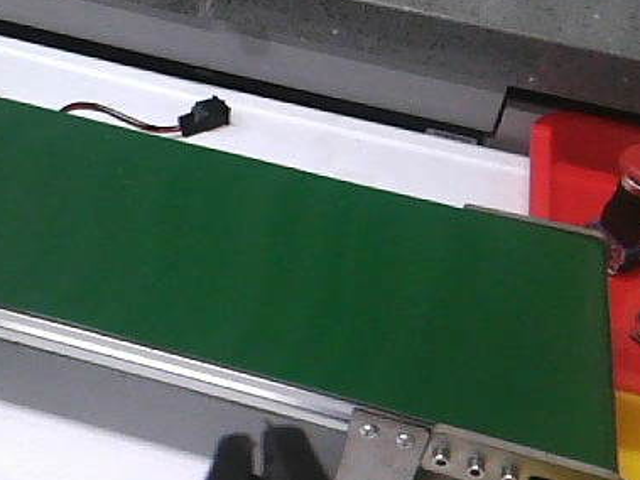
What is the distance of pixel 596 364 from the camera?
1.270 feet

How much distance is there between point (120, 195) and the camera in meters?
0.427

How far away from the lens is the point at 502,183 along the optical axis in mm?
606

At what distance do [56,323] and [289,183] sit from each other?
0.154 m

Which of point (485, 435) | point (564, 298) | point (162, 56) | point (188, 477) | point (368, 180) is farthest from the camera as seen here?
point (162, 56)

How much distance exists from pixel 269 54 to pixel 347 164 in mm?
109

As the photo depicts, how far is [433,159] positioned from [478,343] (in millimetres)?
255

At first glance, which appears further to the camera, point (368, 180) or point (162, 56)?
point (162, 56)

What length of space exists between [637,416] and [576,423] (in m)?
0.088

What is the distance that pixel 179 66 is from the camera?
65.6 cm

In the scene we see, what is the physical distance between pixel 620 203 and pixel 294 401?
0.264m

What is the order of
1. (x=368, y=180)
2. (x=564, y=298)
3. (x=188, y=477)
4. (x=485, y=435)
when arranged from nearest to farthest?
(x=485, y=435)
(x=188, y=477)
(x=564, y=298)
(x=368, y=180)

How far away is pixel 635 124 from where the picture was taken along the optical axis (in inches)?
23.84

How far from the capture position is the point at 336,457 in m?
0.403

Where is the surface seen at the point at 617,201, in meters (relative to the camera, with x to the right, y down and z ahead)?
(0.177, -0.022, 0.518)

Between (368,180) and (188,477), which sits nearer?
(188,477)

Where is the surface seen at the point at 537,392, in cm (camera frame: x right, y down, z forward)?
(9.4, 6.7, 36.9)

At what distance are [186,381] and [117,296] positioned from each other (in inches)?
2.06

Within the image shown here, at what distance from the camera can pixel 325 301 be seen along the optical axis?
392 mm

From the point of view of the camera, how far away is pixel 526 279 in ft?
1.387

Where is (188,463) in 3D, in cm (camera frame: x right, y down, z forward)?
(-6.4, 10.8, 39.6)

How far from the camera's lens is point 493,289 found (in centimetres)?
41.4

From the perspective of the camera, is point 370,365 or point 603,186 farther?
point 603,186
